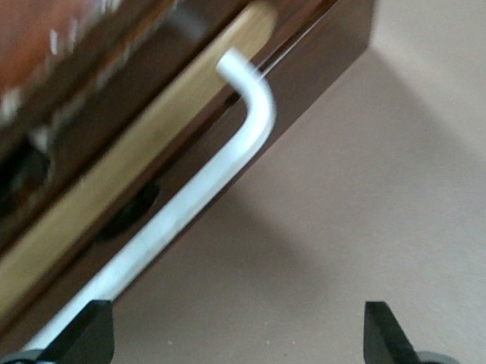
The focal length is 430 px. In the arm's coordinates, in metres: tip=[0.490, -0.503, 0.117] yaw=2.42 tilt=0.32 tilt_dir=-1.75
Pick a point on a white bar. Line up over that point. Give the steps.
White bar: at (122, 270)
Where the gripper would land: (282, 287)
Error right in the image ≈ -0.035 m
Error up in the image ≈ 0.021 m
Image right, in the arm's axes = (cos(yaw), sin(yaw)) = (cos(2.42), sin(2.42)) = (-0.751, 0.661)
Image up, in the arm's axes = (-sin(yaw), cos(yaw)) = (-0.661, -0.751)
Move = error right × image right + error up × image up = -0.035 × (-0.751, 0.661) + 0.021 × (-0.661, -0.751) = (0.012, -0.039) m
Target = tip + move = (0.490, -0.503) + (0.012, -0.039) = (0.502, -0.542) m
Distance to move = √(0.012² + (-0.039)²) = 0.041 m
Lined up before moving (within 0.02 m)? 0.041 ≥ 0.02, so no
